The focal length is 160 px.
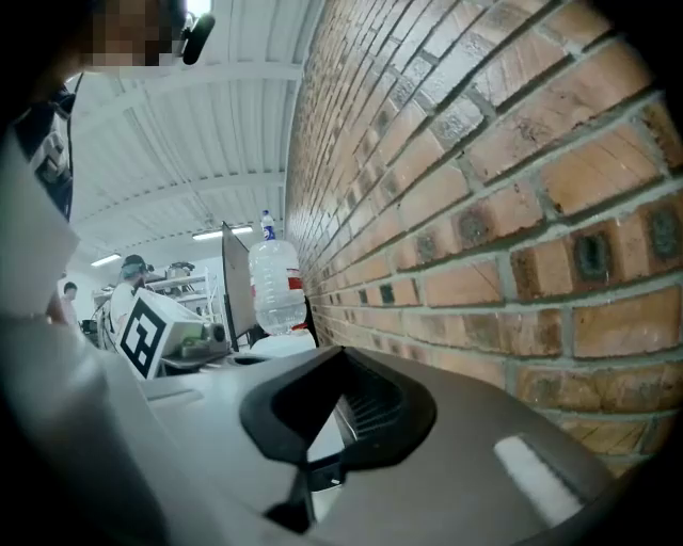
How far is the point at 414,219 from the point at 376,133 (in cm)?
19.4

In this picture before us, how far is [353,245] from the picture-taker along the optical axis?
0.424m

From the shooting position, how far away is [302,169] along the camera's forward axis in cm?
85.8

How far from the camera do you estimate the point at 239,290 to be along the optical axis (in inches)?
48.08

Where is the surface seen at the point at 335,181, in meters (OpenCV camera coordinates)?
(-0.026, -0.276, 0.462)

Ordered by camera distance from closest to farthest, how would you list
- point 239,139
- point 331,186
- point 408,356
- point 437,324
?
point 437,324 → point 408,356 → point 331,186 → point 239,139

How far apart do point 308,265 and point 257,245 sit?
408 millimetres

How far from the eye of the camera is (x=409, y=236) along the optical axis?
0.242 metres

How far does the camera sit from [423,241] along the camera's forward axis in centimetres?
21.9

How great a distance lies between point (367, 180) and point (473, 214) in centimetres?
23.1

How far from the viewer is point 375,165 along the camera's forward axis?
0.280m

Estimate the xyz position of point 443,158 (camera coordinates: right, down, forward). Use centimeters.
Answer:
(12.3, -14.0, 15.8)

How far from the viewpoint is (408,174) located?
21.6 centimetres

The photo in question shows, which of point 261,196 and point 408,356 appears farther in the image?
point 261,196

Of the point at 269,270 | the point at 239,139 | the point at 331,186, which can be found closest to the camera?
the point at 331,186

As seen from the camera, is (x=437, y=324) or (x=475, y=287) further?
(x=437, y=324)

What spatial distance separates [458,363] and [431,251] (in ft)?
0.542

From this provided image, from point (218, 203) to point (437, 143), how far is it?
3.340 m

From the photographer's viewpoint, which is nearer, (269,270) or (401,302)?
(401,302)

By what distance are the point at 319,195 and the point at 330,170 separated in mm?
158

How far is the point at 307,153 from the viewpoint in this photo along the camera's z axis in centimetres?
71.6

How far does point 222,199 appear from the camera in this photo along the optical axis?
89.50 inches

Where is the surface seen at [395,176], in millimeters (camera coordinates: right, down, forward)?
(86, -158, 241)
